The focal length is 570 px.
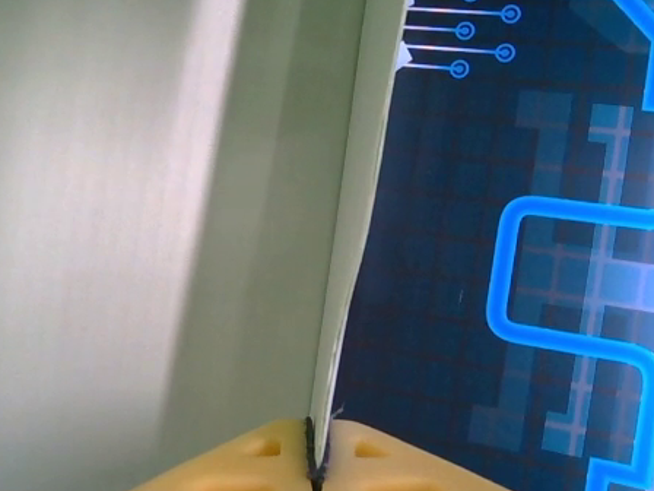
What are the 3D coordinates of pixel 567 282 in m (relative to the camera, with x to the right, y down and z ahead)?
(0.212, 0.033, 0.511)

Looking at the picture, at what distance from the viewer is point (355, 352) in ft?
1.807

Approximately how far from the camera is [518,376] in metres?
0.518

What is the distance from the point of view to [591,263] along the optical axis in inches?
19.97

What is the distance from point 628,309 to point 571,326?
4.9 cm

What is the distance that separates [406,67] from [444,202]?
5.31 inches

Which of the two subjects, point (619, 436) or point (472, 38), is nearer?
point (619, 436)

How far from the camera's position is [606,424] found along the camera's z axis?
1.643 feet

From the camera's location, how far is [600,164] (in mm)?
508

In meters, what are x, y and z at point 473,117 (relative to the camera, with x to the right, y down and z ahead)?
(0.136, -0.119, 0.534)

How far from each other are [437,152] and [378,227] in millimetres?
89

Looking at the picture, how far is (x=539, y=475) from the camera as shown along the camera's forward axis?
511 mm

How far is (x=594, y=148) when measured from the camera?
0.510 metres

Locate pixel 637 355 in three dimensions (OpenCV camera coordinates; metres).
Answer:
(0.266, 0.095, 0.497)

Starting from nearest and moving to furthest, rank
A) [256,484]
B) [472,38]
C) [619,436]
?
1. [256,484]
2. [619,436]
3. [472,38]

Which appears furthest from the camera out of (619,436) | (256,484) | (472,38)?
(472,38)

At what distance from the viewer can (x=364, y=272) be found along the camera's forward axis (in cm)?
55.0

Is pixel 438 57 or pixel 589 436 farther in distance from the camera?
pixel 438 57

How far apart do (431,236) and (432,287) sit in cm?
4.8

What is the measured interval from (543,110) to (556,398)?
0.257 metres

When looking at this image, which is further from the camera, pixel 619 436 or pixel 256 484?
pixel 619 436

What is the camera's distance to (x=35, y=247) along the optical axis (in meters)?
0.120

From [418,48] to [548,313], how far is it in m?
0.273
